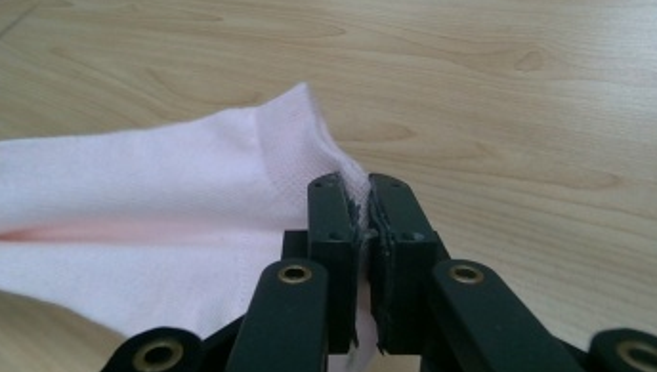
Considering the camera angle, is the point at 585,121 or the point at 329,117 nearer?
the point at 585,121

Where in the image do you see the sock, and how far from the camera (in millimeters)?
(127, 195), 119 millimeters

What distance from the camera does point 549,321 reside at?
0.137 meters

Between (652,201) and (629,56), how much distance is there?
0.252 ft

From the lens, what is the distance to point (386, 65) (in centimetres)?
22.3

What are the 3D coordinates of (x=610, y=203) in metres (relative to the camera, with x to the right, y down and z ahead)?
(0.104, 0.006, 0.154)

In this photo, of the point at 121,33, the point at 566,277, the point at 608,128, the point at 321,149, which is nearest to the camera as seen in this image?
the point at 321,149

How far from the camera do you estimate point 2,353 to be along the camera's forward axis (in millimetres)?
181

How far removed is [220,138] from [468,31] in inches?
6.41

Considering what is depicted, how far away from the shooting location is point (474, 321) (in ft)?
0.199

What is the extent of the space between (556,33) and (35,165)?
23.1 centimetres

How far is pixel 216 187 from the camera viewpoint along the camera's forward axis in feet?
0.367

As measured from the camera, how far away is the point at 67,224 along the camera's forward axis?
5.15 inches

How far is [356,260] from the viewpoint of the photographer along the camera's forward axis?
82 millimetres

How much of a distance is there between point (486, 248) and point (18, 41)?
0.412 metres

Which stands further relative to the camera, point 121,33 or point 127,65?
point 121,33

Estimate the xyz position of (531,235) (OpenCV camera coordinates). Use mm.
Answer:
(75, 18, 154)

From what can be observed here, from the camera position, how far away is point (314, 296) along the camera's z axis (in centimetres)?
6.5
